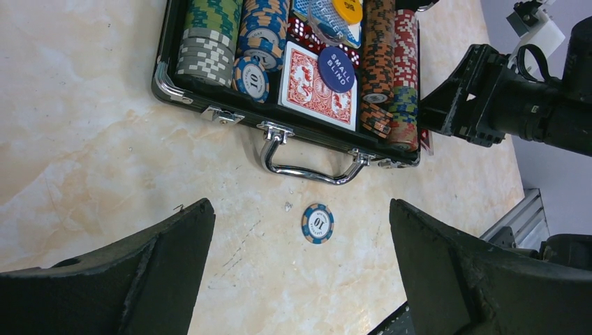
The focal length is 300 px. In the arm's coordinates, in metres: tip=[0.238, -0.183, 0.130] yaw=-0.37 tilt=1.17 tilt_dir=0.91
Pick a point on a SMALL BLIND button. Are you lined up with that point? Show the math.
SMALL BLIND button: pixel (336, 68)
Where the gripper would land, going straight down: (218, 216)
Gap right in the image ≈ 0.096 m
Gap up in the image ≈ 0.147 m
Image right, in the arm's axes = (cos(yaw), sin(yaw)) = (cos(-0.37), sin(-0.37)) = (0.932, -0.362)
Image up, in the arm's axes = (-sin(yaw), cos(yaw)) = (0.362, 0.932)
Move = gap right × image right + gap up × image up = 0.096 × (0.932, -0.362) + 0.147 × (0.362, 0.932) = (0.143, 0.102) m
New position = tip + move = (0.238, -0.183) + (0.143, 0.102) = (0.381, -0.081) m
Distance to move = √(0.143² + 0.102²) = 0.176 m
Lined up (within 0.02 m)? 0.176 ≥ 0.02, so no
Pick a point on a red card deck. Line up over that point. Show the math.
Red card deck: pixel (317, 86)
Where the gripper would land, going straight down: (218, 216)
Gap right in the image ≈ 0.076 m
Gap up in the image ≈ 0.123 m
Image right, in the arm's axes = (cos(yaw), sin(yaw)) = (cos(-0.37), sin(-0.37)) = (0.932, -0.362)
Image up, in the arm's axes = (-sin(yaw), cos(yaw)) = (0.362, 0.932)
Move = gap right × image right + gap up × image up = 0.076 × (0.932, -0.362) + 0.123 × (0.362, 0.932) = (0.115, 0.087) m
New position = tip + move = (0.238, -0.183) + (0.115, 0.087) = (0.353, -0.096) m
Distance to move = √(0.115² + 0.087²) = 0.144 m
Lined up to begin with (within 0.02 m)? 0.144 ≥ 0.02, so no
